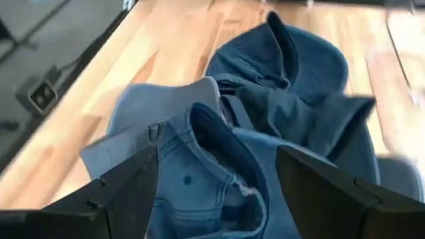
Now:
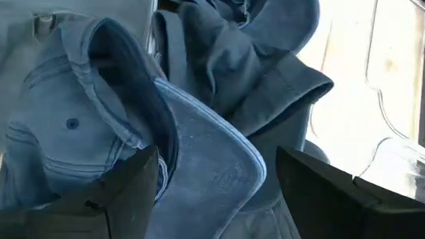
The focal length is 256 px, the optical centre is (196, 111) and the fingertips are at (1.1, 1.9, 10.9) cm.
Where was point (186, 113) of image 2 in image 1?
[260, 147]
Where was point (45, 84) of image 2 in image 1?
[166, 158]
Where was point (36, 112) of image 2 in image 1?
[164, 179]
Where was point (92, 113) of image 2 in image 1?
[198, 169]
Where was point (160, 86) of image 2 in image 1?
[237, 132]
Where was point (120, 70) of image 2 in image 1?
[209, 136]
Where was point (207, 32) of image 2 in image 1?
[260, 100]
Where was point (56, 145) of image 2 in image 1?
[180, 198]
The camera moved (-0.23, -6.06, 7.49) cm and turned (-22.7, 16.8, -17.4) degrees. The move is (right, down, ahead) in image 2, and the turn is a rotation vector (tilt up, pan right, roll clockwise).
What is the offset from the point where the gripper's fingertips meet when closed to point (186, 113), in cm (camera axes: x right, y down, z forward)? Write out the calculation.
Same point in image 1: (260, 147)
Lens distortion: small
Without the rotation = (260, 147) rotated by (22.7, -16.8, 17.4) degrees = (186, 51)
Disparity in y = 51 - 113 = -62 px
Pixels from centre = 51 - 111 = -60 px
Depth = (focal length × move down - pixels from centre × move ahead) / disparity = (256 × (-6.06) - (-60) × 7.49) / (-62) = (-1551.36 - (-449.4)) / (-62) = -1101.96 / (-62) = 17.8 cm
Right of the camera = (x - centre x) × depth / focal length = (186 - 196) × 17.8 / 256 = -0.7 cm
Down from the camera = (y - centre y) × depth / focal length = (113 - 111) × 17.8 / 256 = 0.1 cm
Offset = (right, down, depth) - fingertips = (-0.7, 0.1, 17.8) - (1.1, 1.9, 10.9) = (-1.8, -1.8, 6.9) cm
Between the fingers? no
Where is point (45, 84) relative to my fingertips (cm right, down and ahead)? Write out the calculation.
Same point in image 1: (166, 158)
Lens distortion: small
Without the rotation = (166, 158) rotated by (22.7, -16.8, 17.4) degrees = (86, 31)
Disparity in y = 31 - 84 = -53 px
Pixels from centre = 31 - 111 = -80 px
Depth = (focal length × move down - pixels from centre × move ahead) / disparity = (256 × (-6.06) - (-80) × 7.49) / (-53) = (-1551.36 - (-599.2)) / (-53) = -952.16 / (-53) = 18.0 cm
Right of the camera = (x - centre x) × depth / focal length = (45 - 196) × 18.0 / 256 = -10.6 cm
Down from the camera = (y - centre y) × depth / focal length = (84 - 111) × 18.0 / 256 = -1.9 cm
Offset = (right, down, depth) - fingertips = (-10.6, -1.9, 18.0) - (1.1, 1.9, 10.9) = (-11.7, -3.8, 7.1) cm
Between the fingers? no
